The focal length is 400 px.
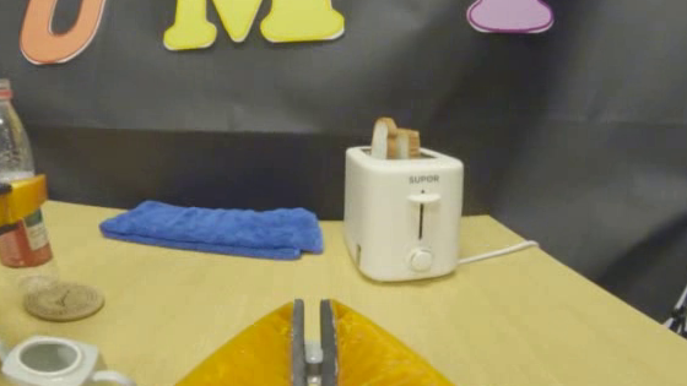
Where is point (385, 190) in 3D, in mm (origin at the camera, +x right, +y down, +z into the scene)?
(48, -3, 454)

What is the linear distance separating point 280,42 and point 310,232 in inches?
15.19

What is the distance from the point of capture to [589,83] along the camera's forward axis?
594 millimetres

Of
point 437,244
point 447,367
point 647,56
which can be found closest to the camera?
point 447,367

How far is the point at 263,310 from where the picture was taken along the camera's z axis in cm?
41.8

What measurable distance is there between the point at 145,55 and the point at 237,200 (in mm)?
394

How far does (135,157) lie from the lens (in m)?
0.756

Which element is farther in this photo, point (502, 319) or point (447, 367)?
point (502, 319)

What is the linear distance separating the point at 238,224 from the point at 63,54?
0.613 m

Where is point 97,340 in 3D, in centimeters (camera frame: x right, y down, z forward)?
(-22.7, 16.7, 30.9)

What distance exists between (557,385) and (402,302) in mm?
216

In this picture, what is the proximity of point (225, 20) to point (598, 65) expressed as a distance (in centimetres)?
69.7

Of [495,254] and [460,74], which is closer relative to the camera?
[495,254]

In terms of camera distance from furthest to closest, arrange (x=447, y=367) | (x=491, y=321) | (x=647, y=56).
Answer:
(x=647, y=56)
(x=491, y=321)
(x=447, y=367)

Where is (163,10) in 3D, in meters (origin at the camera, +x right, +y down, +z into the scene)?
(-0.365, -0.423, 0.692)

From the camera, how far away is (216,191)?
76.6 centimetres

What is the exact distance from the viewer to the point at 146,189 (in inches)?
30.61

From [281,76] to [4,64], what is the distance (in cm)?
72.8

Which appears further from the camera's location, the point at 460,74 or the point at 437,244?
the point at 460,74

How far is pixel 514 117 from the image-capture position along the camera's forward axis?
646mm

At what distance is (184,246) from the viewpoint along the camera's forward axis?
0.587 metres

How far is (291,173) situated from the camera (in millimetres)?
739

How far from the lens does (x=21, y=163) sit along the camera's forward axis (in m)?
0.273
